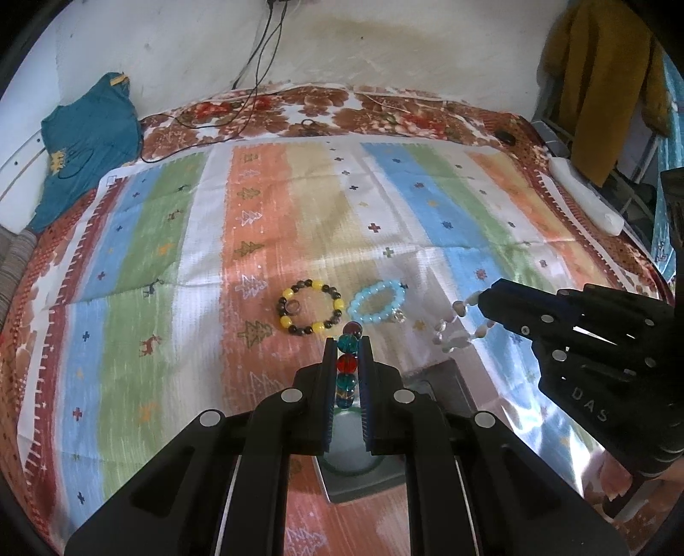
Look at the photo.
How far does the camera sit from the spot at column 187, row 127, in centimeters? 57.7 centimeters
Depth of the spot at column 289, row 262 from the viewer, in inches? 13.5 inches
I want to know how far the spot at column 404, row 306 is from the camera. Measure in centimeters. 32.0 centimeters
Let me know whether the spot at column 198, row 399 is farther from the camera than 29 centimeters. no
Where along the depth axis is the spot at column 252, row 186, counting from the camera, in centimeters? 43.5 centimeters
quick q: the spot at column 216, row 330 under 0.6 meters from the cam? yes
